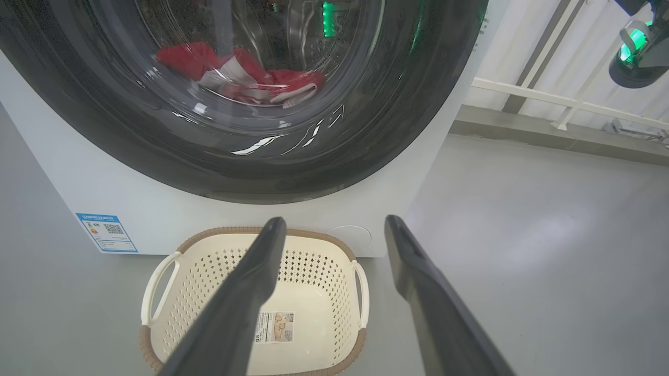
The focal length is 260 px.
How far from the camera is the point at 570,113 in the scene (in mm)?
1350

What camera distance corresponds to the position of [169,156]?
1.070 feet

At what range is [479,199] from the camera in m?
0.860

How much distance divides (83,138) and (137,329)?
13.01 inches

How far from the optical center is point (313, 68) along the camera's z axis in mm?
383

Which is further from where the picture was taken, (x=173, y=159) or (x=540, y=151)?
(x=540, y=151)

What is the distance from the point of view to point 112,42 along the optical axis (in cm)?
27.5

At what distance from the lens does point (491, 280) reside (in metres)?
0.619

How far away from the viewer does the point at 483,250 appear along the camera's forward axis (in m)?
0.689

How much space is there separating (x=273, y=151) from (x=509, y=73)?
1.467m

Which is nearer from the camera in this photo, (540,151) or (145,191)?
(145,191)

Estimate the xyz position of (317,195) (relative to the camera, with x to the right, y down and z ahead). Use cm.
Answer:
(-2.2, 1.8, 37.9)

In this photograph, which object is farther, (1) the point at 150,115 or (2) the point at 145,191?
(2) the point at 145,191

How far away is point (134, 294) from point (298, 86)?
48.9cm

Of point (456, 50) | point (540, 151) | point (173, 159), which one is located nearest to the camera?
point (456, 50)

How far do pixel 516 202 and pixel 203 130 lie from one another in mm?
990

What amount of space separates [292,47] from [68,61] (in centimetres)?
26.4

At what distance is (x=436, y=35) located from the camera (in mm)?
250

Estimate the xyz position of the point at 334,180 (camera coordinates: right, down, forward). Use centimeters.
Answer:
(0.3, -0.3, 35.5)

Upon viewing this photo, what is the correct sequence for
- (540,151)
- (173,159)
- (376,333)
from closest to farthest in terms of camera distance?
(173,159) < (376,333) < (540,151)

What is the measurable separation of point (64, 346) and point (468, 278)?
80.0 centimetres

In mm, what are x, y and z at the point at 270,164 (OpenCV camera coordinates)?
(-83, -25, 344)

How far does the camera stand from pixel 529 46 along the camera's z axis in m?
1.205
